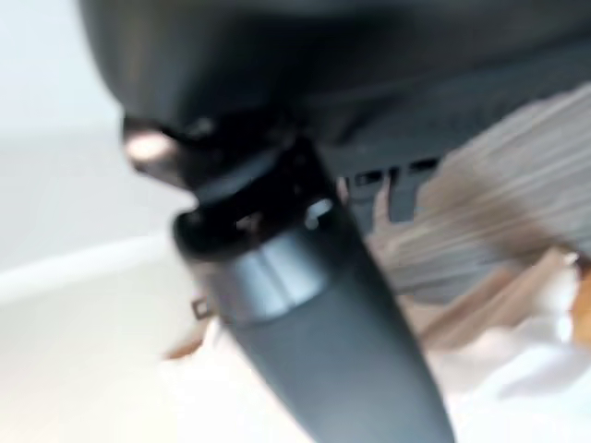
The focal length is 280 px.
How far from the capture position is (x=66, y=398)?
1.196 m

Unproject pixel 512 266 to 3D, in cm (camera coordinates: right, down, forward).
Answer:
(51.8, 8.1, 66.4)

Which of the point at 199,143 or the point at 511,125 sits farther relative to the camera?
the point at 511,125

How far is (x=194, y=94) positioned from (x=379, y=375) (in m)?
0.070

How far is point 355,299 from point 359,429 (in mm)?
34

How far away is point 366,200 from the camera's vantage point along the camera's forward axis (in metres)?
0.141

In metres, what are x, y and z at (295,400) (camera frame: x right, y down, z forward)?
(0.000, 0.039, 0.066)

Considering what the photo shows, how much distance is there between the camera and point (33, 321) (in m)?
1.237

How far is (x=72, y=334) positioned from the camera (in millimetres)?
1285

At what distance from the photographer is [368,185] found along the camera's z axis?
127 mm

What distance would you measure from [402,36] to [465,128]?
43 millimetres

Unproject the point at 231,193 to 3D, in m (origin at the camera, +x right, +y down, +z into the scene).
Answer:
(-0.013, -0.008, 0.056)

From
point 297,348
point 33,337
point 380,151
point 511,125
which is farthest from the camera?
point 33,337

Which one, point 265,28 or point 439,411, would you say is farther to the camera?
point 439,411

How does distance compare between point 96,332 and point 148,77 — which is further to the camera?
point 96,332

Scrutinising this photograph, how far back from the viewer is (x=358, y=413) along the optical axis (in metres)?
0.067

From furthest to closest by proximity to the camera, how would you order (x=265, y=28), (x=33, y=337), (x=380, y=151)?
(x=33, y=337), (x=380, y=151), (x=265, y=28)

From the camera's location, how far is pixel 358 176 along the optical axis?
0.394 ft

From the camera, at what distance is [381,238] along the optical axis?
100.1 centimetres

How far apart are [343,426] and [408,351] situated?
2.4 cm

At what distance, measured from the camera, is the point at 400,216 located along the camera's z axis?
0.174 metres

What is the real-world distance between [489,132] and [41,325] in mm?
1803
